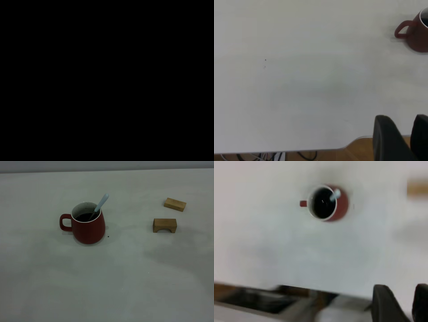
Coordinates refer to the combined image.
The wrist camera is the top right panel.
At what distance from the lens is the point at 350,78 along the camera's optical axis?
20.78 inches

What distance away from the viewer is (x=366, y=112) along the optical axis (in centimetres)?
48.9

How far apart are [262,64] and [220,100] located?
13.6cm

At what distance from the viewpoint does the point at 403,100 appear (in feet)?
1.65

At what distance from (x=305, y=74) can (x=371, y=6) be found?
304 millimetres

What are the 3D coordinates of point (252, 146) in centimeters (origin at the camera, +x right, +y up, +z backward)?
(-15.7, -14.1, -46.0)

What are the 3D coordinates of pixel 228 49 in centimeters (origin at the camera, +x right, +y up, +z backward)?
(-26.2, 9.2, -57.1)

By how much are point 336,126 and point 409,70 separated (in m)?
0.24

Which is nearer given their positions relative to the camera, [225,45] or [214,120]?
[214,120]

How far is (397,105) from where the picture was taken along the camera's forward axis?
495 mm

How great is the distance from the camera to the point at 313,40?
0.58 m

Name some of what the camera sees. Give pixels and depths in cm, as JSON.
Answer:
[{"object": "red cup", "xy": [418, 33], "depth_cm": 51.1}]

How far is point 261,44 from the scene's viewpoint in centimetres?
57.7

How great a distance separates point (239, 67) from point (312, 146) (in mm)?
284

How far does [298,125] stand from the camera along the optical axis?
0.48m

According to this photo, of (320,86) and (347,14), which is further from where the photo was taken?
(347,14)

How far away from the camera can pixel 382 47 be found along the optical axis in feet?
1.86
